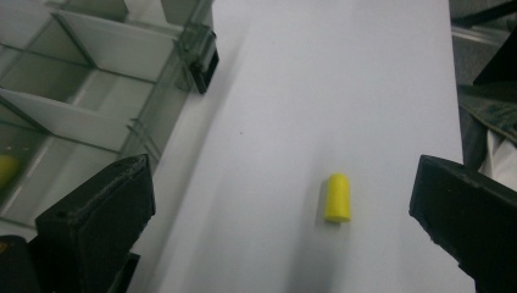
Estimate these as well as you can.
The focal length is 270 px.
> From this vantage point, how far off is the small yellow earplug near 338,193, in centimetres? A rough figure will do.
13
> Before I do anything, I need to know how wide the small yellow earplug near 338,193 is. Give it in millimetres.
11
